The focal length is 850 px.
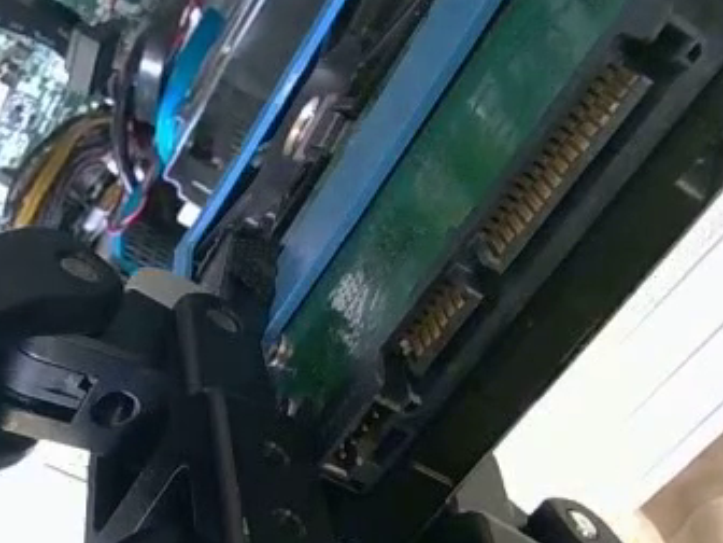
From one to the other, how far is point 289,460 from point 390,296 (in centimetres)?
2.7

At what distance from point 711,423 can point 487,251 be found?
457 millimetres

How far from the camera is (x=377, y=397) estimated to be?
3.99 inches

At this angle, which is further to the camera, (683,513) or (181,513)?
(683,513)

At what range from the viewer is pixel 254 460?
0.085 m

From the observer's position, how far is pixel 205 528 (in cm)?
7.8

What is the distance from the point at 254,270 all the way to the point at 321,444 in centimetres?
4.1

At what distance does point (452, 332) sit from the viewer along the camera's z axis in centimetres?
10.1

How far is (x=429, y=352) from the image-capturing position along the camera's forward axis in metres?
0.102

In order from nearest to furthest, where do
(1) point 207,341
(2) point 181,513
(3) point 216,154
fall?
(2) point 181,513 < (1) point 207,341 < (3) point 216,154

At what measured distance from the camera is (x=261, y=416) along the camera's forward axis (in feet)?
0.306

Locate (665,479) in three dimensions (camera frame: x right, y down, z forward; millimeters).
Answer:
(181, 125, 521)

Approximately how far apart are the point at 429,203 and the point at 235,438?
0.130 ft

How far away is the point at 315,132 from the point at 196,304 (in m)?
0.050

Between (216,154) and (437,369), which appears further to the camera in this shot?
(216,154)

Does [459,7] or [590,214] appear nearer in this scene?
[590,214]

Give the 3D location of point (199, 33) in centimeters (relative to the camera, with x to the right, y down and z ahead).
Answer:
(-5.4, -7.8, 28.3)

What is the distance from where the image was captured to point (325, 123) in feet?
0.493

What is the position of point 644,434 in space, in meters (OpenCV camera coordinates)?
(0.162, 0.095, 0.504)

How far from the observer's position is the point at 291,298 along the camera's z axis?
4.96 inches

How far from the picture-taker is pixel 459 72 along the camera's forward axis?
0.115 m

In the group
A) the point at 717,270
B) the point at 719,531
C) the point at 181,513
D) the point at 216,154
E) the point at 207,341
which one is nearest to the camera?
the point at 181,513
